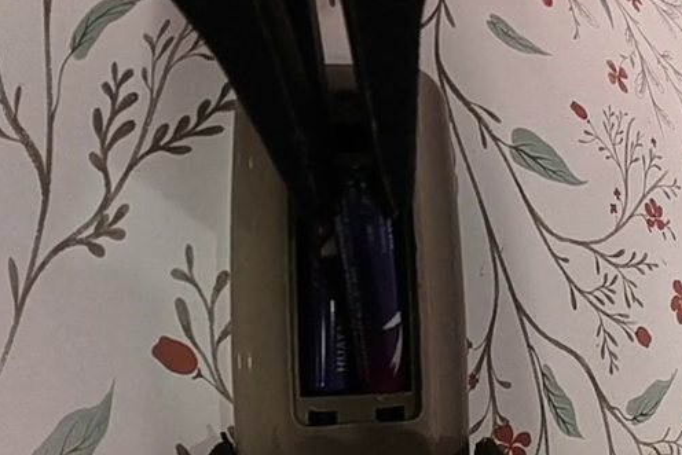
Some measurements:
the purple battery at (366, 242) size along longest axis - 3.9cm
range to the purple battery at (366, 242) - 8.0cm
